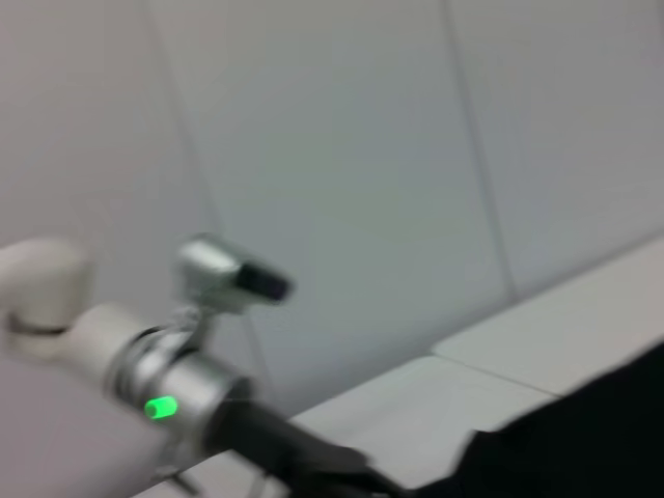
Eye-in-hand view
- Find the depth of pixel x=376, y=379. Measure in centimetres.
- 83.4 centimetres
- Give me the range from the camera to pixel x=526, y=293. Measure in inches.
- 38.3 inches
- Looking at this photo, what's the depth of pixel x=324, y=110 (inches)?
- 32.9 inches
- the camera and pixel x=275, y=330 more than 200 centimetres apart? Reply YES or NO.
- NO
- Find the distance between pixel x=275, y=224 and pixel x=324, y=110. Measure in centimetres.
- 16.5 centimetres
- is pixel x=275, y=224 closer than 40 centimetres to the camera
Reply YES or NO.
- NO
